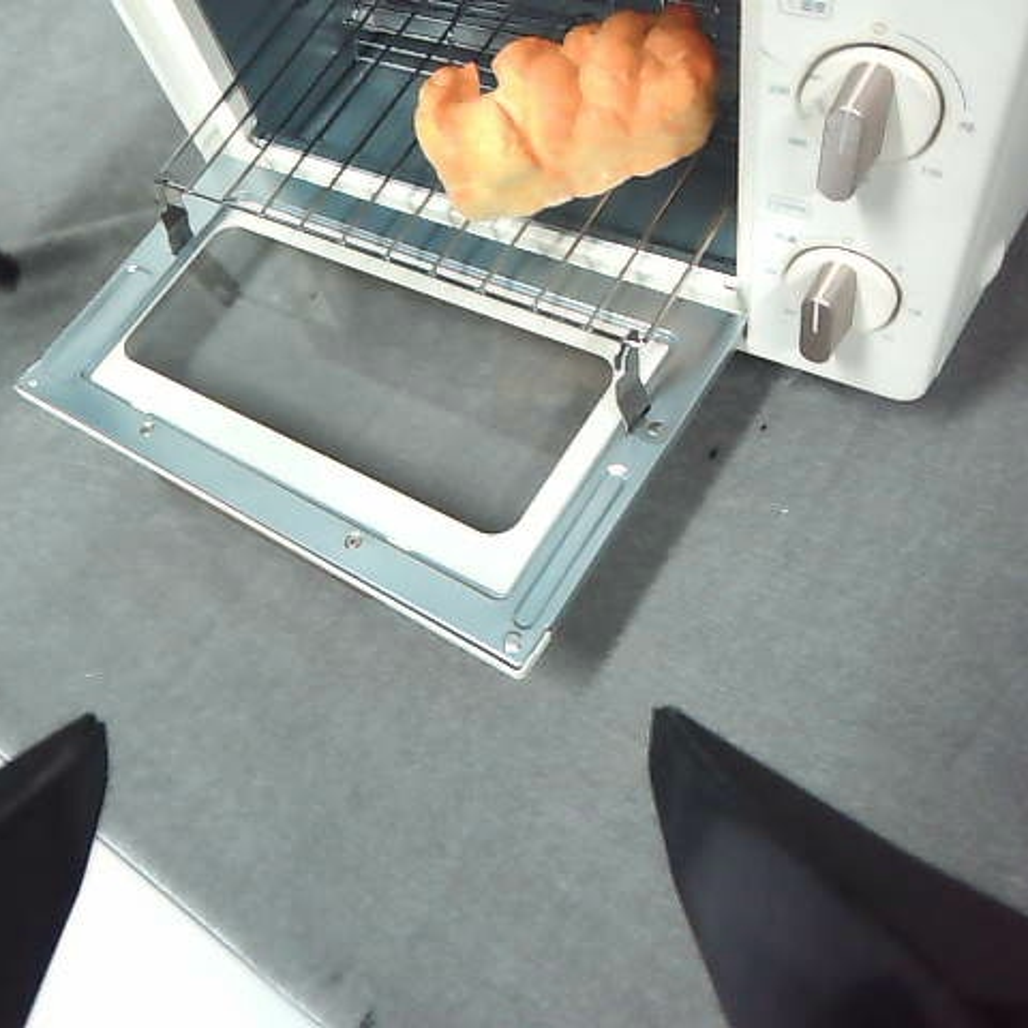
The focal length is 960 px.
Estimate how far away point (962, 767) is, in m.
0.312
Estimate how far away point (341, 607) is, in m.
0.407
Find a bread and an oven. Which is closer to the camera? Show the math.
Bread: pixel (572, 110), depth ≈ 33.6 cm
Oven: pixel (874, 193), depth ≈ 28.0 cm
Compare the depths: 28.0 < 33.6
Answer: oven
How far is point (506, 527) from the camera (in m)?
0.402
